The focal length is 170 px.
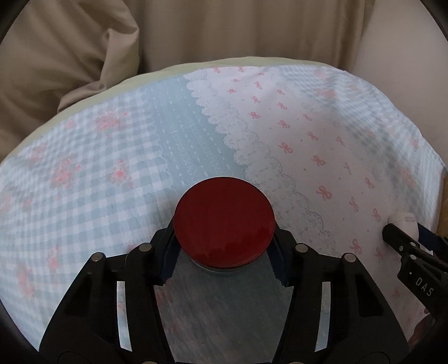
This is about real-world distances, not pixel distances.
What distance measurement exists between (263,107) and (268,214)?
159 mm

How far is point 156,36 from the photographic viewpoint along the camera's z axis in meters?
0.25

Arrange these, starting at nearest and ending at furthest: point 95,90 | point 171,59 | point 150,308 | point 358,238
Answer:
point 150,308 → point 358,238 → point 95,90 → point 171,59

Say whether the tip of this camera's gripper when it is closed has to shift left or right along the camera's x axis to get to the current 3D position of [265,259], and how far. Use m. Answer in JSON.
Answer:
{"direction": "right", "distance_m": 0.030}

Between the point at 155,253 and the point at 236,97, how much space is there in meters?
0.20

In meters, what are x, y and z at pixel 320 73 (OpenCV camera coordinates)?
(0.231, -0.241, 0.315)

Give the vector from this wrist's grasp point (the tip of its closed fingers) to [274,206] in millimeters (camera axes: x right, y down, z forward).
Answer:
(41, -10, 1)

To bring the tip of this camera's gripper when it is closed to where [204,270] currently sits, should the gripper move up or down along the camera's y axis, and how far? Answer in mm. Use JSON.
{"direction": "down", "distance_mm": 29}

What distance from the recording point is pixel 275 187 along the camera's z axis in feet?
0.46

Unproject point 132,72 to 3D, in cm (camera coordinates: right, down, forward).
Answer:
(-18.9, -21.3, 27.8)

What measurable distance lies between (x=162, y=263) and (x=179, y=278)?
0.04 meters

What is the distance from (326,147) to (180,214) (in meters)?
0.17

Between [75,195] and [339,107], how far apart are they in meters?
0.39

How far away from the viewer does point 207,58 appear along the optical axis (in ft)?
1.19

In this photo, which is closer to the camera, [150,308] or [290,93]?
[150,308]

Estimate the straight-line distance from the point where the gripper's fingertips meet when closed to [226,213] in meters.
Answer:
0.04

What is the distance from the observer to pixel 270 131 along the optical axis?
0.18m

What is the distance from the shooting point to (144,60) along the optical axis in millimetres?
289

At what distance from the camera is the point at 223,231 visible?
0.277ft

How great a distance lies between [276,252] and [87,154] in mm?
203

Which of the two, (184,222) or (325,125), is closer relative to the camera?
(184,222)

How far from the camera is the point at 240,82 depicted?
0.781 ft

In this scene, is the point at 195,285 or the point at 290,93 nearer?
the point at 195,285

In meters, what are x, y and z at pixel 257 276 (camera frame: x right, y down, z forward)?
(0.023, 0.069, 0.101)

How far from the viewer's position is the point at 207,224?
3.41 inches

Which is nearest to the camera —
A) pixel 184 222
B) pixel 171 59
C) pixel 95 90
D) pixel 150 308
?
pixel 150 308

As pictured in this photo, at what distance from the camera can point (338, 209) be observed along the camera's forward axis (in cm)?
13.0
